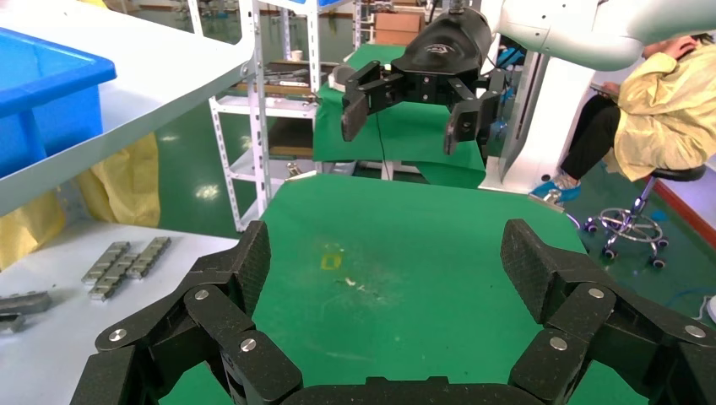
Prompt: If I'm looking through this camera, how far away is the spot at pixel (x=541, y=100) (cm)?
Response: 131.1

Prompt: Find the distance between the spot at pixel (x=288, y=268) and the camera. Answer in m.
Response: 0.523

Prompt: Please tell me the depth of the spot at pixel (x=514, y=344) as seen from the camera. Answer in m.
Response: 0.441

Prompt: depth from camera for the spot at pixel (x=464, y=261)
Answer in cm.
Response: 55.2

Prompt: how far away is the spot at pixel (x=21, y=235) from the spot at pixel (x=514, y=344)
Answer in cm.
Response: 79.3

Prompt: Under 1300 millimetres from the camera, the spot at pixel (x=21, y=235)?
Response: yes

